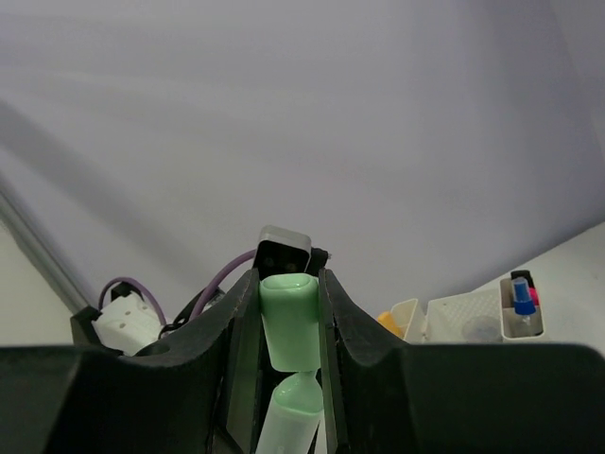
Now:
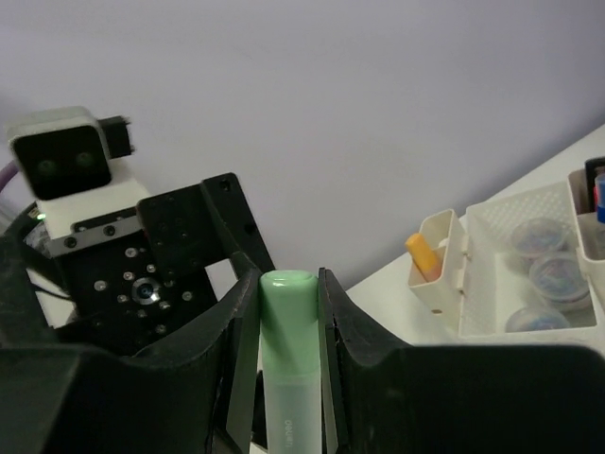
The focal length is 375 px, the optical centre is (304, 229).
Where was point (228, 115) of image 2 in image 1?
[251, 203]
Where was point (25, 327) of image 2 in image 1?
moved
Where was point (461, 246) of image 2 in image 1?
[421, 328]
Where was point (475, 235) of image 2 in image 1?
[433, 324]
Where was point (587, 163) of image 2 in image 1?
[512, 273]
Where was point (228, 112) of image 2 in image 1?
[251, 200]
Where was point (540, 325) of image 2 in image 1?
hidden
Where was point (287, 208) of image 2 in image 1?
hidden
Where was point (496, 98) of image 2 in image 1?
[458, 223]
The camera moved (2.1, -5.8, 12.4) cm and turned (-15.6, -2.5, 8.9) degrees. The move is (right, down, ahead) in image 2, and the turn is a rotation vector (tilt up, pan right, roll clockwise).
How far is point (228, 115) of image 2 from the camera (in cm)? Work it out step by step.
Same point in image 1: (251, 203)
Lens distortion: small
Corrected for the turn = (251, 203) rotated by (15.6, 2.5, -8.9) degrees = (253, 105)
Shift in x = 253 - 228 = 25 px
Pixels from centre = 253 - 304 = -51 px
Depth = (focal length × move right - pixels from centre × move ahead) / shift = (375 × 2.1 - (-51) × 12.4) / 25 = (787.5 - (-632.4)) / 25 = 1419.9 / 25 = 56.8 cm
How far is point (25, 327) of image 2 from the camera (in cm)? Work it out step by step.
Same point in image 1: it moved, so can't triangulate
Depth ≈ 15.3 cm
